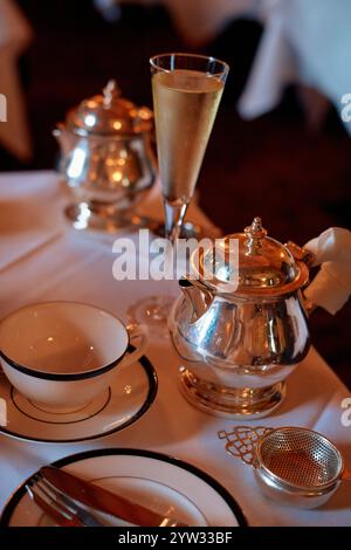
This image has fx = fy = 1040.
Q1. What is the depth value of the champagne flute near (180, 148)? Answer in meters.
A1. 0.824 m

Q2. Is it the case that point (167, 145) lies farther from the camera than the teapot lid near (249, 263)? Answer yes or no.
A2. yes

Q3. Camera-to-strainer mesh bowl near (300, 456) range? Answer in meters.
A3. 0.685 m

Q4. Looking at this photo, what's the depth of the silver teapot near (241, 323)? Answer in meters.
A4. 0.701 m

